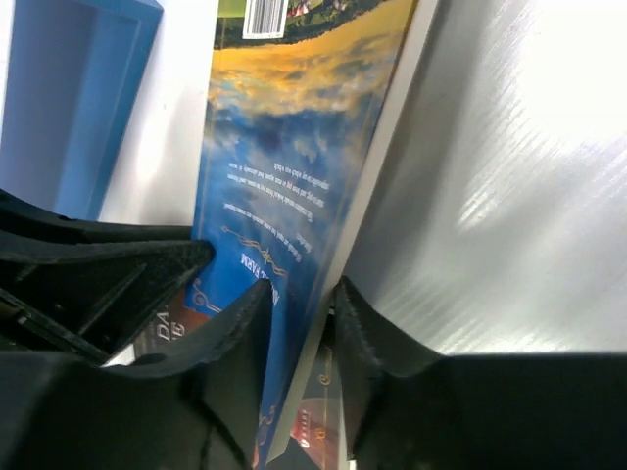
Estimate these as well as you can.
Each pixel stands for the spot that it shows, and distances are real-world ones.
distance from the point at [583, 156] to the point at [24, 242] is roughly 23 cm
Judging by eye, the point at [524, 226] is 14 cm from the camera.
The point at [583, 156] has a depth from the camera of 13 cm.
Checking the point at [151, 312] against the point at [37, 270], the one with less depth is the point at [37, 270].
The real-world distance between the point at [25, 303] and the point at [151, 312] is approximately 6 cm.
Along the camera's viewing axis, the point at [24, 242] is 18 cm out.
The actual distance between the point at [37, 270] and the point at [524, 226] is close to 21 cm.
The estimated depth of the point at [261, 150] from the camera is 17 cm.
